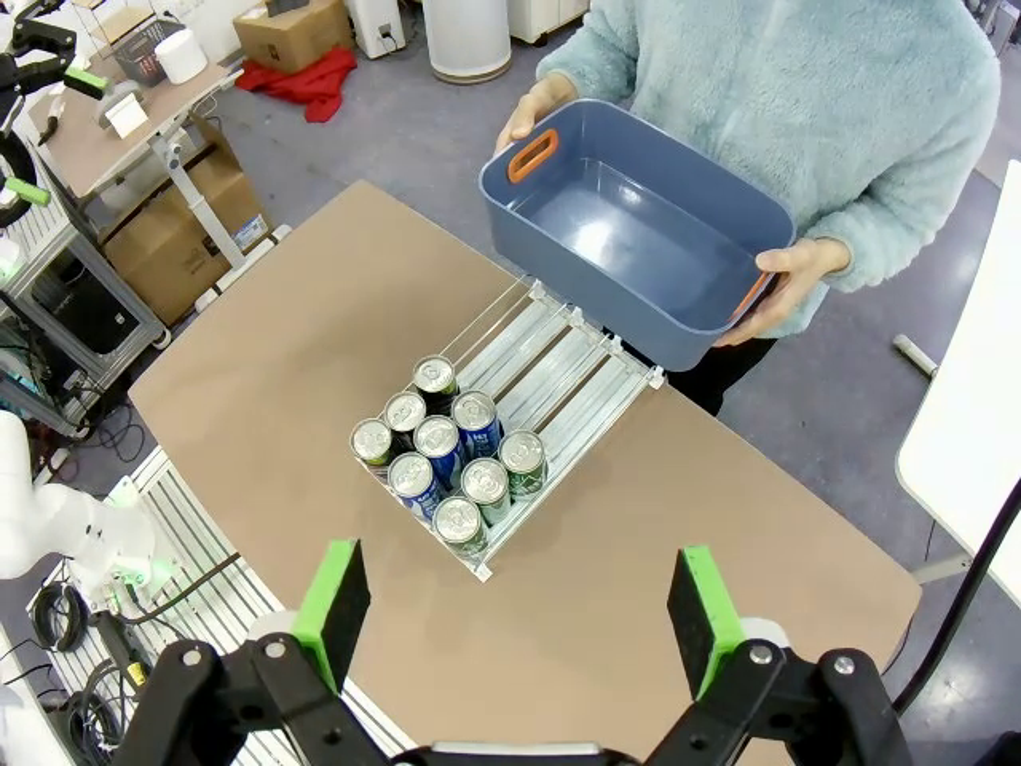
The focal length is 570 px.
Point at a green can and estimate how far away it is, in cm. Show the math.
Position in the image: (522, 454)
Edge pixels: (506, 470), (545, 459)
Apparent span = √((545 - 506)² + (470 - 459)²) = 41 px
Physical span ≈ 4.4 cm
Depth = focal length · physical span / apparent span = 570 · 4.4 / 41 = 61.2 cm
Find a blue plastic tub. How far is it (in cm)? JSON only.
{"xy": [632, 224], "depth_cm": 63.6}
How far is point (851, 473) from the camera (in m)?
1.651
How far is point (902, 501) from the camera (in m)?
1.591
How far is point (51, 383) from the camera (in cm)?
165.4
